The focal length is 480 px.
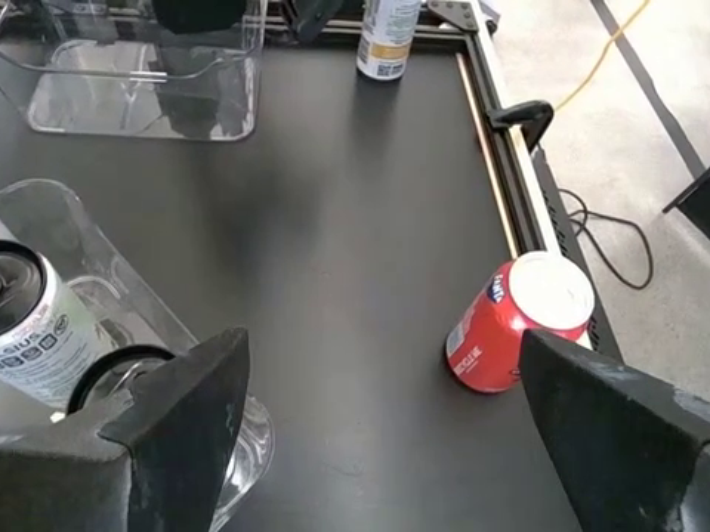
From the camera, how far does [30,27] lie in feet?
1.632

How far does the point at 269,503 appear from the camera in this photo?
0.330 meters

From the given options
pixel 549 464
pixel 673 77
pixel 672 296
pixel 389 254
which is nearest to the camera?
pixel 549 464

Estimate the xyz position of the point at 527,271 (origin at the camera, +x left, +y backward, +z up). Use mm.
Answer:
(-107, -302, -3)

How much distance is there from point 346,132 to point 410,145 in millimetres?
70

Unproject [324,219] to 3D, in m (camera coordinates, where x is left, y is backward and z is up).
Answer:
(0.029, -0.457, 0.044)

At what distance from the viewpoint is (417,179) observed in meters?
0.498

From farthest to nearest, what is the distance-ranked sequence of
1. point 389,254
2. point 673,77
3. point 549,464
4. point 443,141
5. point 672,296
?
point 673,77
point 672,296
point 443,141
point 389,254
point 549,464

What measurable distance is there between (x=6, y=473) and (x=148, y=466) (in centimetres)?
2.5

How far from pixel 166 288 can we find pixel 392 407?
8.35 inches

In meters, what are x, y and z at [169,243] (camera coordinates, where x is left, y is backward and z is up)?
(0.166, -0.422, 0.021)

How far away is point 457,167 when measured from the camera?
51.3cm

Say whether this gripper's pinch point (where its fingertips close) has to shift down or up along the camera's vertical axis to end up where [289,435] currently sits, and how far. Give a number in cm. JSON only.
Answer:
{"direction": "down", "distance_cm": 10.8}

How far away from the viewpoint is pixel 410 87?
56.9 cm

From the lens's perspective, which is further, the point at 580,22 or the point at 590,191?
the point at 580,22

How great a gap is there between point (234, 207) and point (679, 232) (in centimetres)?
171.9

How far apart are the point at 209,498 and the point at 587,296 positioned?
273 millimetres

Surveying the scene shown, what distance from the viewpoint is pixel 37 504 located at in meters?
0.042

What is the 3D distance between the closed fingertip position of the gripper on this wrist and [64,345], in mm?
207

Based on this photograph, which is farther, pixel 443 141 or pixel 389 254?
pixel 443 141

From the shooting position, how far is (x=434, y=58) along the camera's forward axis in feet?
1.980

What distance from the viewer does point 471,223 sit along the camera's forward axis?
0.478m

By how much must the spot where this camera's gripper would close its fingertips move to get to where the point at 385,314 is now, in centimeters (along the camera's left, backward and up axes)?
(-1.9, -30.6, -2.3)

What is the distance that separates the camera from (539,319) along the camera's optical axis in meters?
0.287

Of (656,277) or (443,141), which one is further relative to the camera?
(656,277)

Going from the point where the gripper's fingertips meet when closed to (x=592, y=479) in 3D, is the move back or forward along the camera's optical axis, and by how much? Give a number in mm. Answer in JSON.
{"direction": "back", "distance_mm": 28}

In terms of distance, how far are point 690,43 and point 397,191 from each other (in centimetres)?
257.5
